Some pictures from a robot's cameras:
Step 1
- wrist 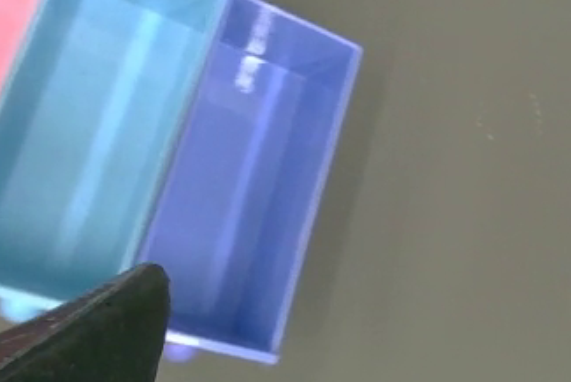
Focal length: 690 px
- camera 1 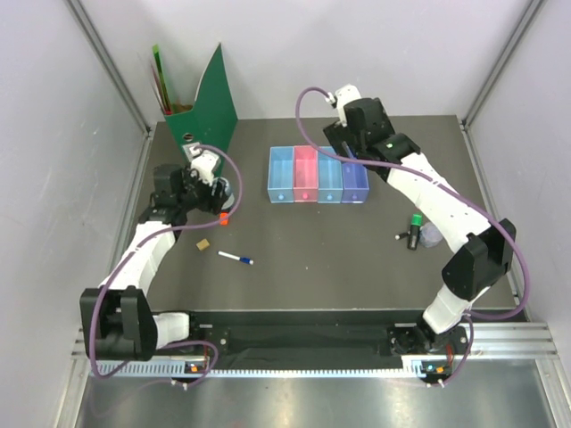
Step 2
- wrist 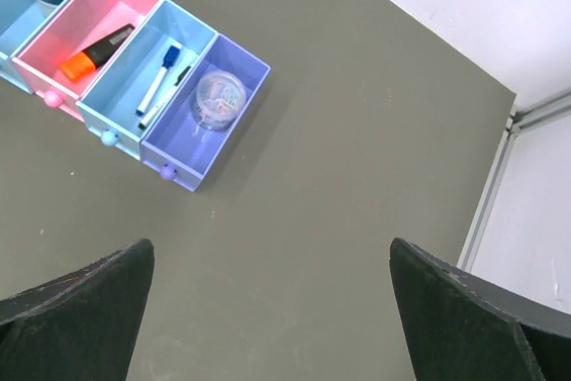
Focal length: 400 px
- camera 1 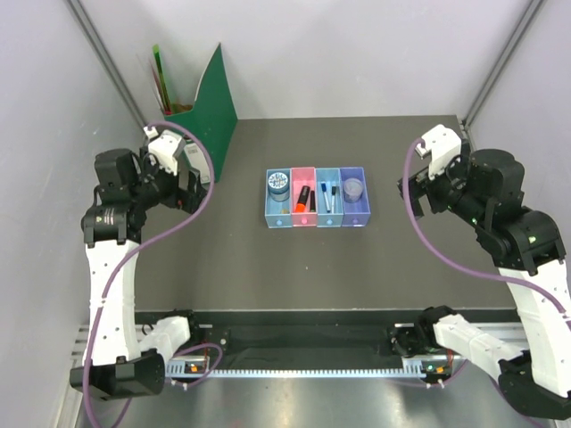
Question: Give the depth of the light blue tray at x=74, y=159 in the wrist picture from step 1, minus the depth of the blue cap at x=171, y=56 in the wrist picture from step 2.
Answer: -0.152 metres.

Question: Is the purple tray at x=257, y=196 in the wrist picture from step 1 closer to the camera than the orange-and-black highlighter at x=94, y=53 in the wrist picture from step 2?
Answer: Yes.

